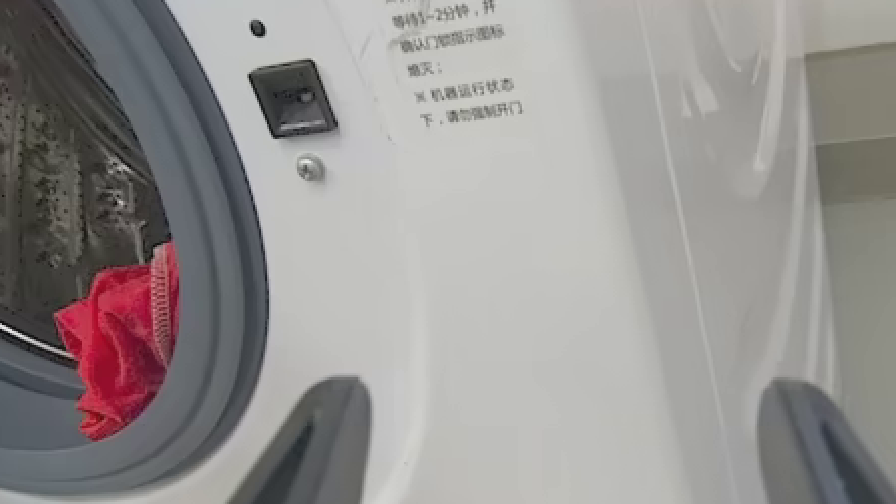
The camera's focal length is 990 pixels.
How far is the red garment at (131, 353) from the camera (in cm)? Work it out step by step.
True size ≈ 5.7 cm
Opposite edges: (110, 268), (145, 406)
Apparent size = √((145 − 110)² + (406 − 268)²) = 142 px
Distance = focal length × true size / apparent size = 990 × 5.7 / 142 = 39.7 cm
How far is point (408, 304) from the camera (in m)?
0.296
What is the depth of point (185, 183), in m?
0.302
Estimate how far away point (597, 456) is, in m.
0.295
